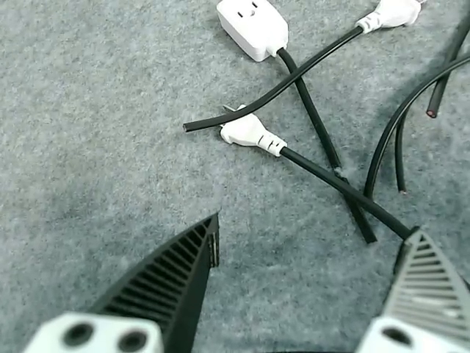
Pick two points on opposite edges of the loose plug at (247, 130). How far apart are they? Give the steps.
Actual span ≈ 3.7 cm
Opposite edges: (224, 124), (283, 140)
Span in the image = √((283 - 224)² + (140 - 124)²) = 61 px
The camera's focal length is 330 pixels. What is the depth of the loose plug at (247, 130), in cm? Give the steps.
Depth = focal length × actual span / span in the image = 330 × 3.7 / 61 = 20.0 cm
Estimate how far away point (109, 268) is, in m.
0.194
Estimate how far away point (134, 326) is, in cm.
7.4
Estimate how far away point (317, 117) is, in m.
0.193
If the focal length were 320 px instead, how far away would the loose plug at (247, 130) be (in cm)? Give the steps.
Depth = focal length × actual span / span in the image = 320 × 3.7 / 61 = 19.4 cm
